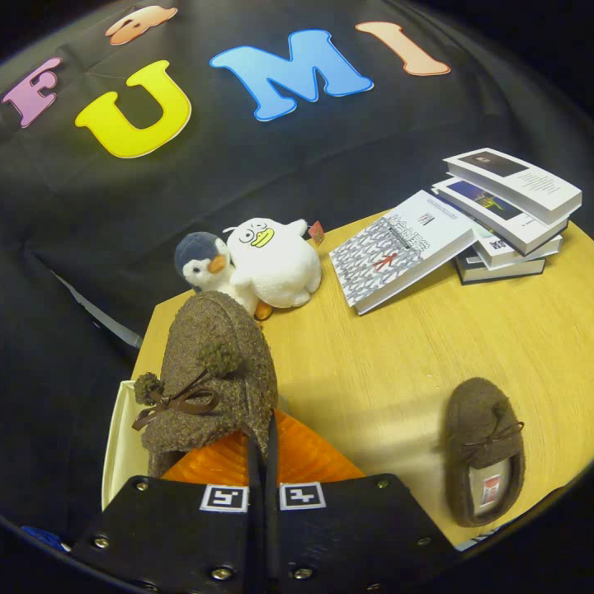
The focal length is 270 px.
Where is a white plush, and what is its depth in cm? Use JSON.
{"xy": [275, 258], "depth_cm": 45.2}
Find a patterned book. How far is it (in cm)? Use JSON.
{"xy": [421, 233], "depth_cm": 36.8}
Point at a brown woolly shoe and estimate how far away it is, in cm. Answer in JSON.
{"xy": [183, 430], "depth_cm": 10.8}
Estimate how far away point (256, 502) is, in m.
0.066
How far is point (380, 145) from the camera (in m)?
0.540
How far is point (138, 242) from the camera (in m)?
0.744
